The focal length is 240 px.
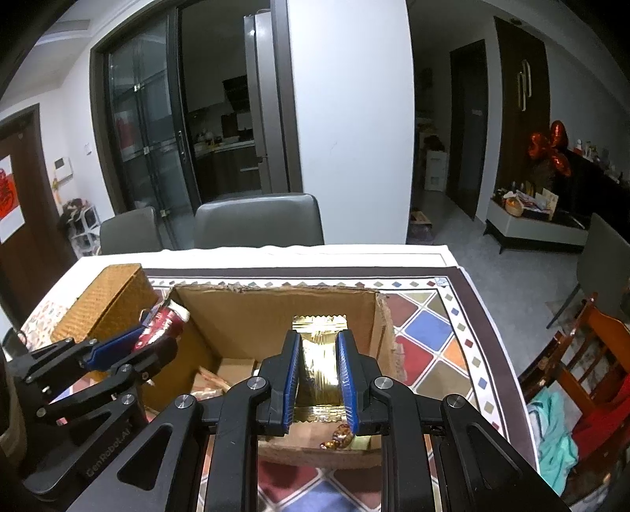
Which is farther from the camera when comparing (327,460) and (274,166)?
(274,166)

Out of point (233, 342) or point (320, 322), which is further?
point (233, 342)

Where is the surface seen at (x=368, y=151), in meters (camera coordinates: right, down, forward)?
(0.255, -0.614, 1.119)

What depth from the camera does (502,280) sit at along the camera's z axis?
150.1 cm

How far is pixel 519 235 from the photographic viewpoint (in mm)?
1610

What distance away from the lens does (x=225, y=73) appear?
235.4cm

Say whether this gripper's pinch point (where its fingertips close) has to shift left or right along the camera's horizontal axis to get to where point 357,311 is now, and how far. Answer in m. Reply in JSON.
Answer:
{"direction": "right", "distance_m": 0.038}

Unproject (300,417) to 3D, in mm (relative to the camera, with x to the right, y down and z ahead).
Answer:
(-8, 68, 98)

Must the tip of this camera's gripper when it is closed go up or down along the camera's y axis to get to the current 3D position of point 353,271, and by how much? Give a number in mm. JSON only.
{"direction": "up", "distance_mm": 37}

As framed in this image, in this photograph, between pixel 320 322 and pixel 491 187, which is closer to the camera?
pixel 320 322

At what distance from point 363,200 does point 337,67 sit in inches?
29.17

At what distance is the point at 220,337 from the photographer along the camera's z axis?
29.8 cm

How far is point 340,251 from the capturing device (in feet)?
1.882

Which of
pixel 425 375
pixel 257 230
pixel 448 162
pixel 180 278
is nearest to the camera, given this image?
pixel 425 375

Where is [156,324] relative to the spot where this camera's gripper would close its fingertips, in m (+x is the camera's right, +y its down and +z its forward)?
(-0.113, 0.000, 0.009)

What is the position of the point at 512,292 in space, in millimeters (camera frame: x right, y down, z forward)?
(1446, 155, 1383)

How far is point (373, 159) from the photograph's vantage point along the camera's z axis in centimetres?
114.3

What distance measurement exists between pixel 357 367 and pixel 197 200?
1.676 metres

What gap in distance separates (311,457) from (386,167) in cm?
128.0

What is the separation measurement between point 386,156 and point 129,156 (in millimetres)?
1794

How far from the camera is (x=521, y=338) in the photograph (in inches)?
42.05

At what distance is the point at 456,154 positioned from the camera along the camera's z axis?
2.581 meters

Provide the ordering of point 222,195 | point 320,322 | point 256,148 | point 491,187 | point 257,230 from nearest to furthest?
point 320,322, point 257,230, point 256,148, point 491,187, point 222,195

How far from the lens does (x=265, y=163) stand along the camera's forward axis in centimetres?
144.8

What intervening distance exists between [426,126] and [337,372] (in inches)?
154.23

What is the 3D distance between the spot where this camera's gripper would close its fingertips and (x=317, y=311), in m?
0.120

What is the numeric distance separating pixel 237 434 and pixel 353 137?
1.268m
